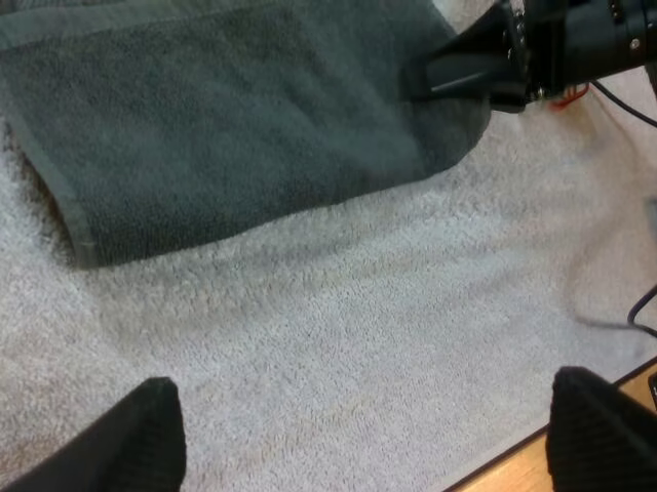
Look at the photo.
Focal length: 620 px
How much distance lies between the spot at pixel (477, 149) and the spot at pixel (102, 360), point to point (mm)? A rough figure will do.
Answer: 307
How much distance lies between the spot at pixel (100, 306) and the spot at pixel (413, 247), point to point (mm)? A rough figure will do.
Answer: 200
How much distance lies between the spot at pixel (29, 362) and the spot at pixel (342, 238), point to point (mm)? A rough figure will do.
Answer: 181
